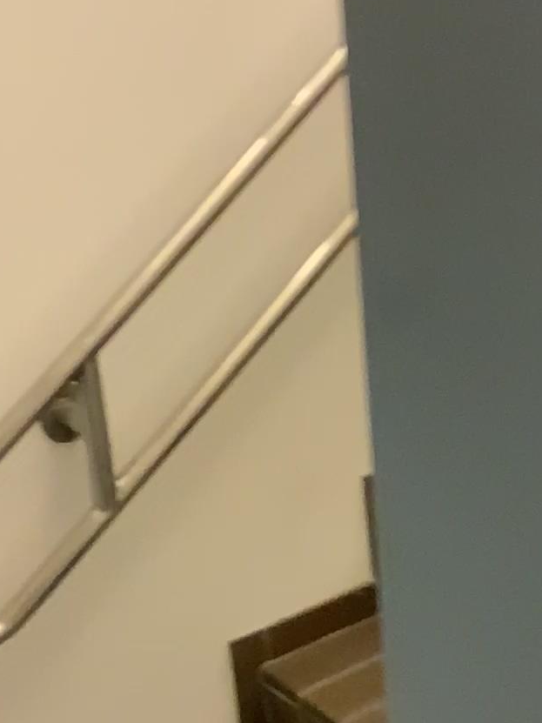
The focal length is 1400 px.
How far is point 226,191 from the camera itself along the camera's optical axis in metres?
1.90

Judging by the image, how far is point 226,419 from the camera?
198 cm

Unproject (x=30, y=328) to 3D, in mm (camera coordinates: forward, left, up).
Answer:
(1779, 304, 41)

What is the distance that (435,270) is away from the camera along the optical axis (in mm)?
503

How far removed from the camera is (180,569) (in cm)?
199

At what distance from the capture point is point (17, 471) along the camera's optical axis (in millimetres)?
1809

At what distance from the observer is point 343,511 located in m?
2.13

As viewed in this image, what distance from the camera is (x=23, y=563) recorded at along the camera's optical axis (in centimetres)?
184

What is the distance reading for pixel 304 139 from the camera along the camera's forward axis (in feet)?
6.41

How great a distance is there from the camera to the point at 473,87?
0.46 m
